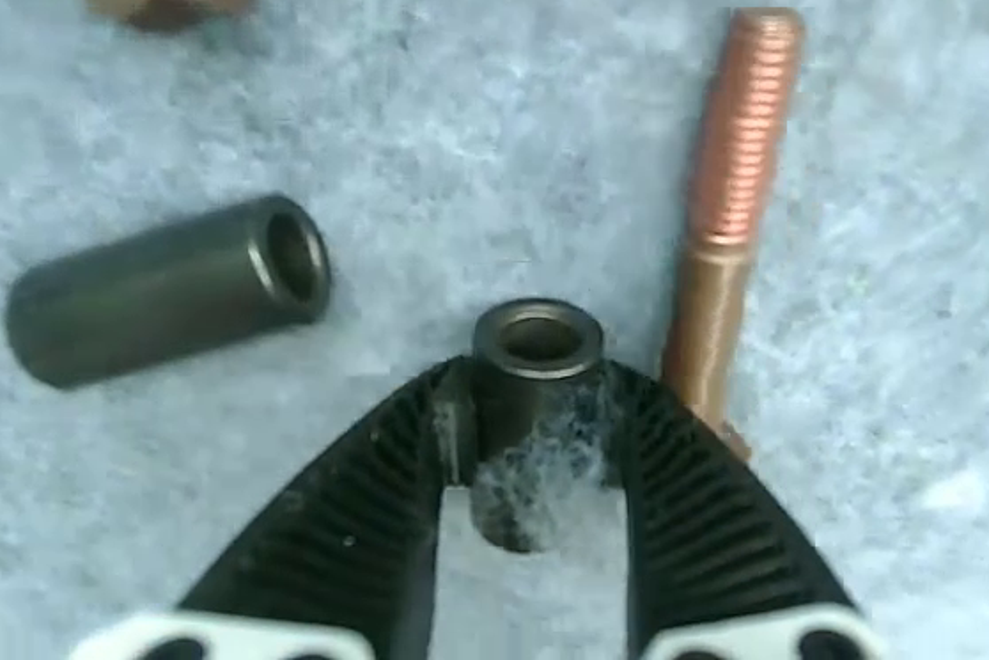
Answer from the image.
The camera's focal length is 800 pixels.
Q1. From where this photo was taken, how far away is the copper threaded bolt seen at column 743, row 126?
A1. 92 millimeters

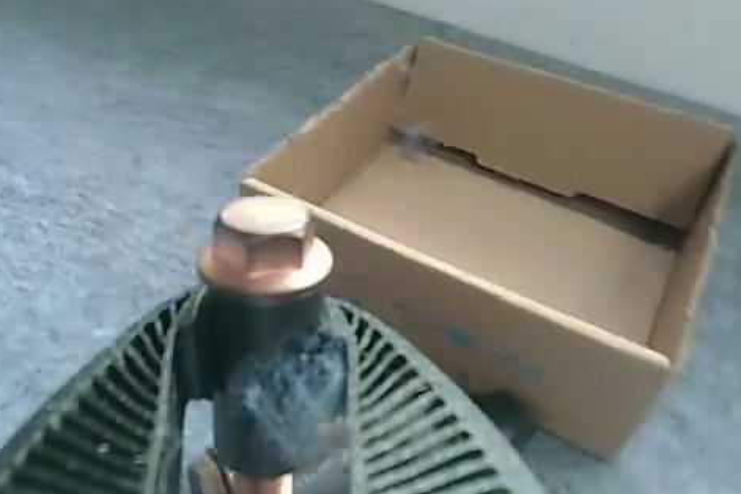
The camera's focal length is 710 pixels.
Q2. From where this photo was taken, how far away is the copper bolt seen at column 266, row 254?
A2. 102 millimeters

